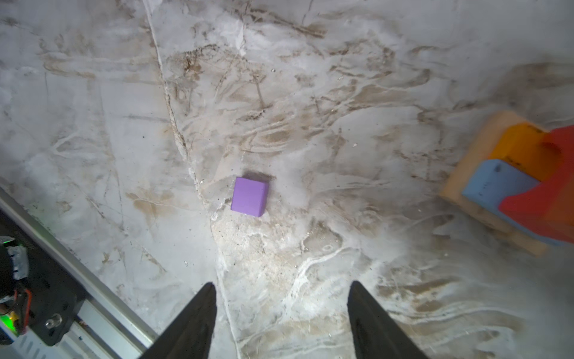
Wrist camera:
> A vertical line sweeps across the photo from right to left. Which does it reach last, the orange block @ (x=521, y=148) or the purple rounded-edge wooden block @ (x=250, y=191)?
The purple rounded-edge wooden block
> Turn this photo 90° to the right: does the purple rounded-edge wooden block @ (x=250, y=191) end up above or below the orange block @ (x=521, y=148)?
Above
